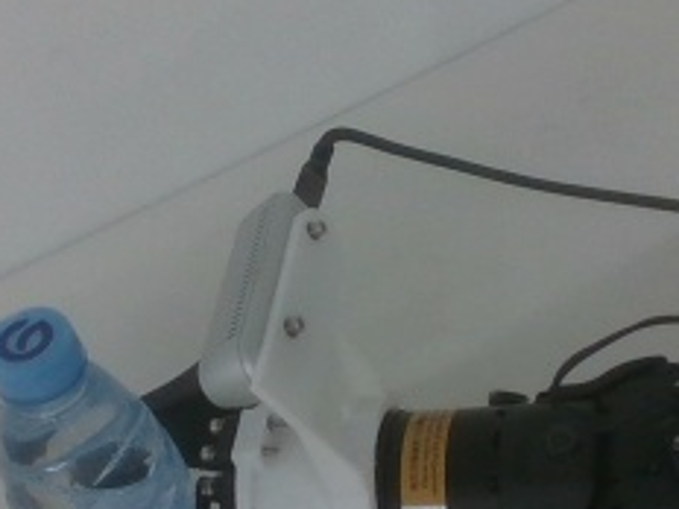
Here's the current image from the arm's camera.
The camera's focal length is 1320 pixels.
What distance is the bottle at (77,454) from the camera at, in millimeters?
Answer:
441
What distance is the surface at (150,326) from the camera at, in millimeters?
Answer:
682
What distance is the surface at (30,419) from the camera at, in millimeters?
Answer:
436
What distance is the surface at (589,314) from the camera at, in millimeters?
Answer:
659
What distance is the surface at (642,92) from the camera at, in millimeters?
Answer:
789
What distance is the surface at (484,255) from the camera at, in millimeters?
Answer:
698
